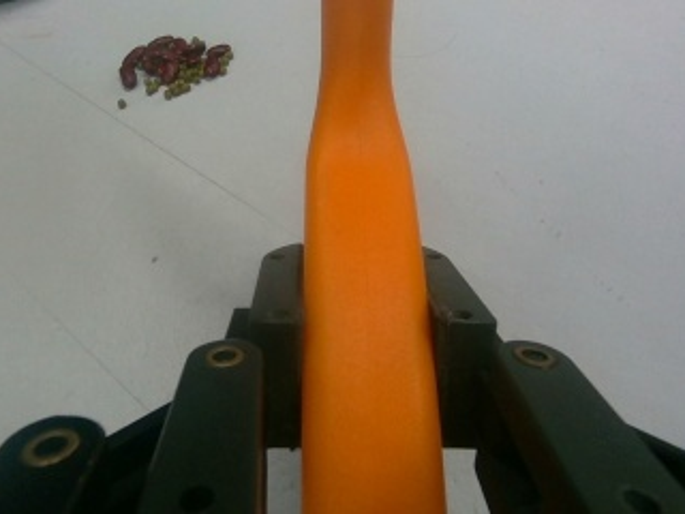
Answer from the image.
d(the handle near 367,300, the spot at pixel 666,363) (cm): 16
the spot at pixel 566,270 depth (from camera) (cm): 20
the spot at pixel 168,249 depth estimate (cm): 20
range to the handle near 367,300 (cm): 8
the spot at pixel 191,330 observed depth (cm): 18
